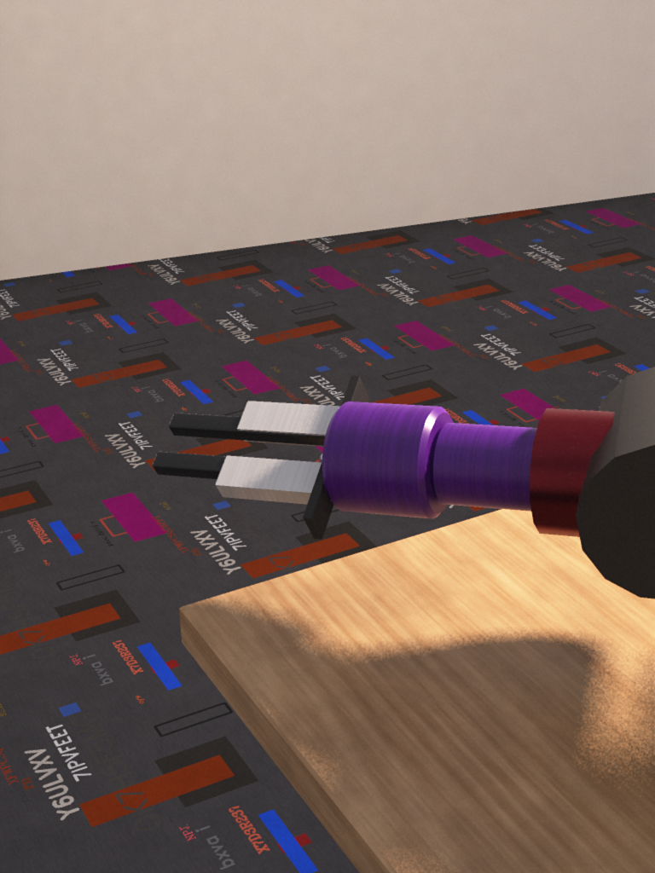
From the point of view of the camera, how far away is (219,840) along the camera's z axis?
5.526 ft

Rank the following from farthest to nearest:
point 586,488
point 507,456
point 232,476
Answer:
point 232,476 > point 507,456 > point 586,488

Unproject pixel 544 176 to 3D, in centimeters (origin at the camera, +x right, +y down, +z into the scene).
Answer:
(55.2, -66.1, 368.7)

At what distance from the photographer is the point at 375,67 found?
3423 millimetres

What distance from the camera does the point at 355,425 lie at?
0.843 meters

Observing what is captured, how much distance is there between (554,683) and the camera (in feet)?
2.701

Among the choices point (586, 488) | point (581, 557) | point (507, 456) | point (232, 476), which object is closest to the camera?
point (586, 488)

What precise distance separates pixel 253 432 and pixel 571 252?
2627 millimetres

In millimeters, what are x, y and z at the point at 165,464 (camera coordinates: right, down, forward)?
(-101, 17, 905)

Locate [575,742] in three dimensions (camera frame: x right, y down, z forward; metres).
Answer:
(0.133, 0.164, 0.776)

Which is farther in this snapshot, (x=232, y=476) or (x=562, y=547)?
(x=562, y=547)

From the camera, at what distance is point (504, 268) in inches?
131.43

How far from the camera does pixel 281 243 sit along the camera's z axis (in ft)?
11.593

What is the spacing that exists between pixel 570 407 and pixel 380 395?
1.165 feet

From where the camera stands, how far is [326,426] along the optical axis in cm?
88.4

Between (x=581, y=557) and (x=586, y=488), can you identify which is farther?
(x=581, y=557)

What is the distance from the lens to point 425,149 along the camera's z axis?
3552 millimetres

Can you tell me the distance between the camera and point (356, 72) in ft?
11.201

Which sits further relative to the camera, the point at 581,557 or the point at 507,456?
the point at 581,557

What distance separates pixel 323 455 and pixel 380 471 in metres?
0.037

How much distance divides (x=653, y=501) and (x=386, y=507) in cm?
16.4

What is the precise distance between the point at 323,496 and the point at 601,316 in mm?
2302

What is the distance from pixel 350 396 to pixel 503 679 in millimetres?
195
